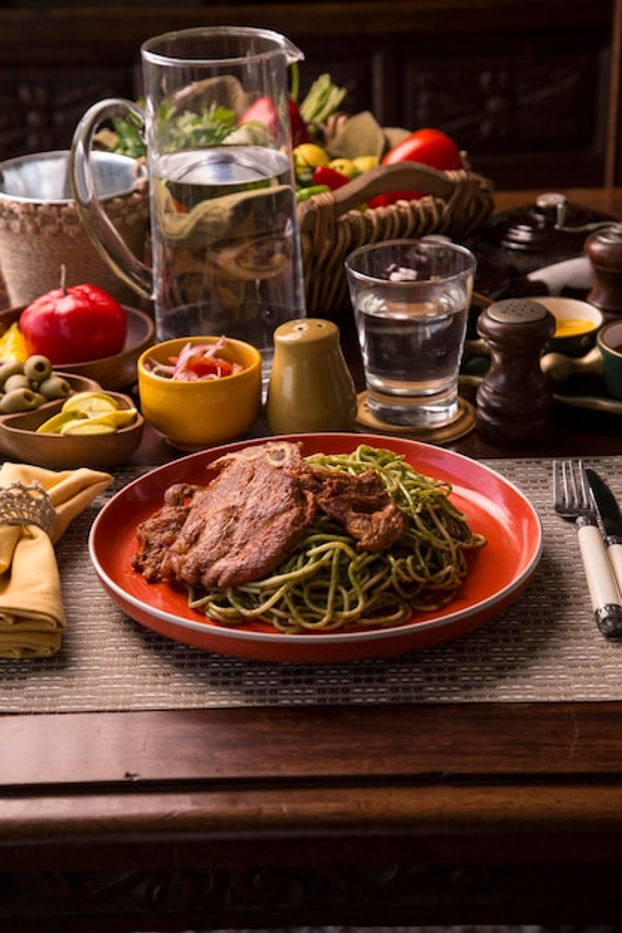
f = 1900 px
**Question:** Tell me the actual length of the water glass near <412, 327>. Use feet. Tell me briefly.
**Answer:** Best guess, 0.4 feet.

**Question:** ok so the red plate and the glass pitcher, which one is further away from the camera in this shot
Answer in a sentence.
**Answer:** The glass pitcher is farther.

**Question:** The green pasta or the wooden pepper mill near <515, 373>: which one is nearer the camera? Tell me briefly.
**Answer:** The green pasta, I think.

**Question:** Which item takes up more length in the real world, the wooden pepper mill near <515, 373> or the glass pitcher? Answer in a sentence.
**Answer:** It's the glass pitcher.

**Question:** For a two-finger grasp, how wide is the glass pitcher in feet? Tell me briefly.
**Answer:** Approximately 0.5 feet.

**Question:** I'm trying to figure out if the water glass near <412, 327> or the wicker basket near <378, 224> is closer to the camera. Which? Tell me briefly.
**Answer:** The water glass.

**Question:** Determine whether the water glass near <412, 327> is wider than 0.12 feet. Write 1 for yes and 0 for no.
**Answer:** 1

